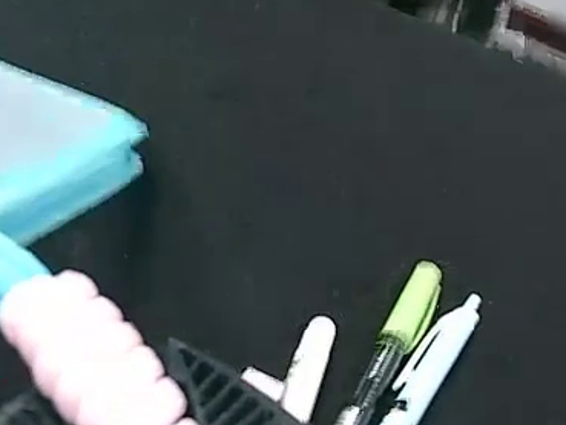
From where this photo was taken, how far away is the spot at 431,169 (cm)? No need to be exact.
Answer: Approx. 35 centimetres.
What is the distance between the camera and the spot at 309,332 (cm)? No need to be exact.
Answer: Approx. 28 centimetres.
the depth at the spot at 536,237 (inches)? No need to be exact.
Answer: Approx. 13 inches.
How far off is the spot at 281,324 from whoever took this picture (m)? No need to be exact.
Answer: Approx. 0.28 metres.
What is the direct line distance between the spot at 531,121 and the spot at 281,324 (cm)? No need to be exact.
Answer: Approx. 19 centimetres.
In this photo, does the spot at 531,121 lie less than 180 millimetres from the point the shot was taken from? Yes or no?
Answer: No.
